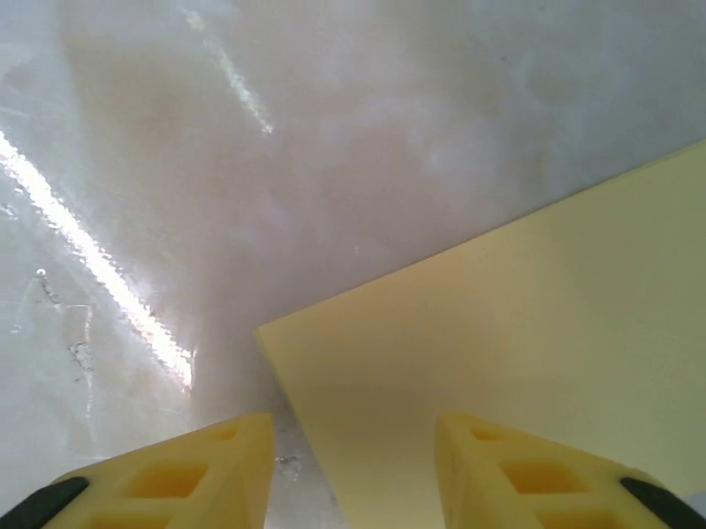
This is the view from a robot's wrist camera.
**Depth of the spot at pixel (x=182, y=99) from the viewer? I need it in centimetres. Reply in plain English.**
The camera sees the spot at pixel (x=182, y=99) at a depth of 8.8 centimetres.

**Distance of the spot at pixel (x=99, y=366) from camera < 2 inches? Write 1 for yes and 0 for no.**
0

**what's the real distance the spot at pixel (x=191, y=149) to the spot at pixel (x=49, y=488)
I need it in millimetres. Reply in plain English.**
The estimated distance from the spot at pixel (x=49, y=488) to the spot at pixel (x=191, y=149) is 64 millimetres.

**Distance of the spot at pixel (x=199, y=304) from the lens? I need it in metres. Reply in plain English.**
From the viewpoint of this photo, the spot at pixel (x=199, y=304) is 0.098 metres away.

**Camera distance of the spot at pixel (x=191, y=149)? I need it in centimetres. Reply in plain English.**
Measured from the camera, the spot at pixel (x=191, y=149) is 9.0 centimetres away.

